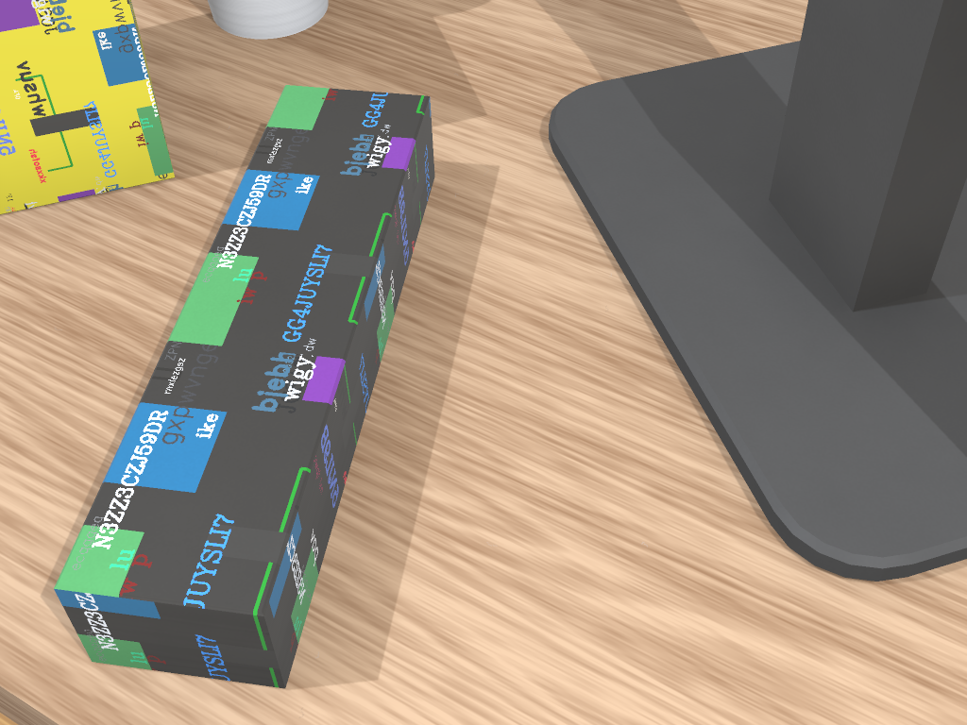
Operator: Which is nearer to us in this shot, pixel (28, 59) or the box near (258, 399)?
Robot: The box near (258, 399)
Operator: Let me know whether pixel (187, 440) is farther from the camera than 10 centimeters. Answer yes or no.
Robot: Yes
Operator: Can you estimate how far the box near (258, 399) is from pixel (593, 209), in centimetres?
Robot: About 14.4 centimeters
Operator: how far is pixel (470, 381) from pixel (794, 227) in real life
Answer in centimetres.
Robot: About 11.6 centimeters
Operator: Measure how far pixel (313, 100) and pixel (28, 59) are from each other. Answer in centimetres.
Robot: About 8.9 centimeters
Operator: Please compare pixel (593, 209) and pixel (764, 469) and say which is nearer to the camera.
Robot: Pixel (764, 469)
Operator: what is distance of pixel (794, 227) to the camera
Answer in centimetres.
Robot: About 38.4 centimeters
